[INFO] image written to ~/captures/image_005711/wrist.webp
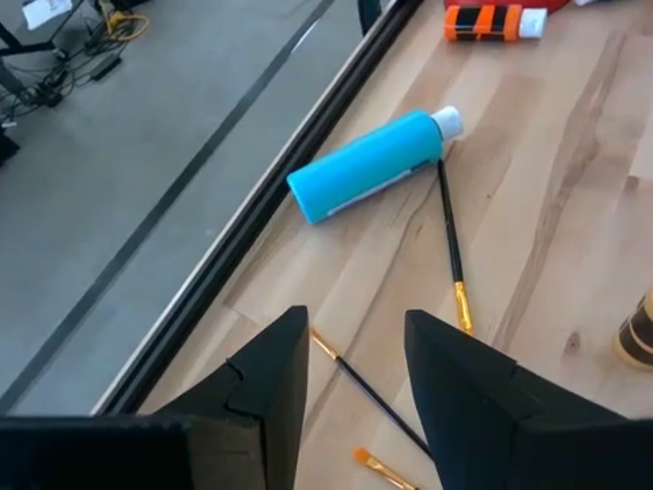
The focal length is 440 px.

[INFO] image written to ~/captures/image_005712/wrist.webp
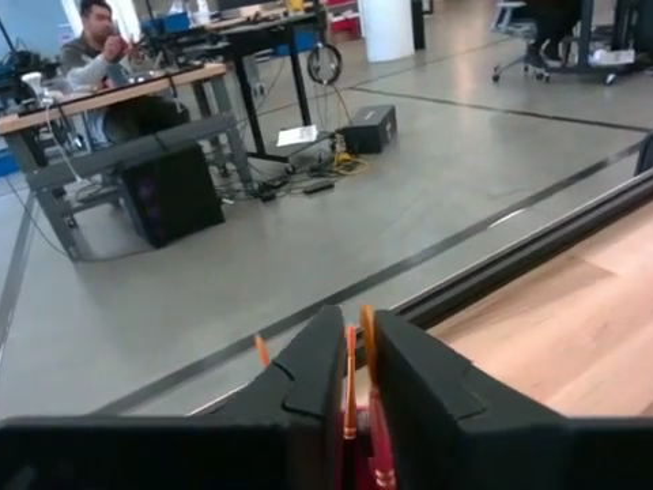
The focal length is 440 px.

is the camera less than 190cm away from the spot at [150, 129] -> No.
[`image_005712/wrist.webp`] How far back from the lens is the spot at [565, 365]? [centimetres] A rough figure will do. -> 29cm.
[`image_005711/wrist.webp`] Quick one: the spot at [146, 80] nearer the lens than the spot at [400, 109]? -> No.
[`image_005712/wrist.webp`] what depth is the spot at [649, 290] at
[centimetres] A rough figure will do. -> 34cm.
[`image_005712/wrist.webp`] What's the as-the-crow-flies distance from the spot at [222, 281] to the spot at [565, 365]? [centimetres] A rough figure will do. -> 189cm.
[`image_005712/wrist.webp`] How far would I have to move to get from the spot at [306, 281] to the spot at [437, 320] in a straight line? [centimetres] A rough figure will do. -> 161cm.
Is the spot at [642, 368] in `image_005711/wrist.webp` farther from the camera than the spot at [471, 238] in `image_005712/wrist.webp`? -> No.
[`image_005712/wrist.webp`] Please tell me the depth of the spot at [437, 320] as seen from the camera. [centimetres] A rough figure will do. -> 35cm.
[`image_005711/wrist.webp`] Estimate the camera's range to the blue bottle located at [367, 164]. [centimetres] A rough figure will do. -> 38cm.
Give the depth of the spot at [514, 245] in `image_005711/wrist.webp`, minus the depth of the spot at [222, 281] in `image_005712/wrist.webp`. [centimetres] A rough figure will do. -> -171cm.
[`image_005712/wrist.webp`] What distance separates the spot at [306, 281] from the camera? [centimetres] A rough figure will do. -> 194cm.
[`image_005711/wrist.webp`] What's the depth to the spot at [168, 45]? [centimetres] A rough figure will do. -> 234cm.
